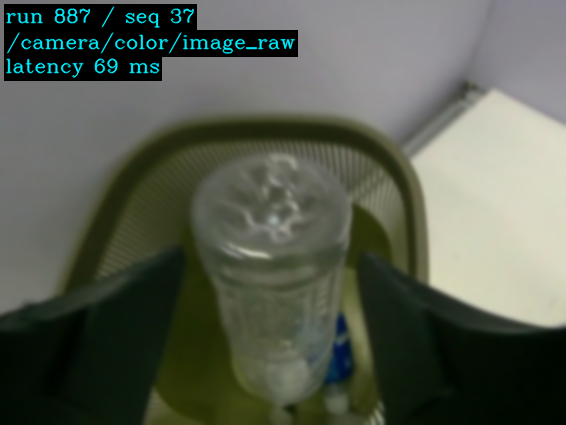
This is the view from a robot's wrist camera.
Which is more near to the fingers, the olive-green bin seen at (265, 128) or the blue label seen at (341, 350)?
I'd say the olive-green bin.

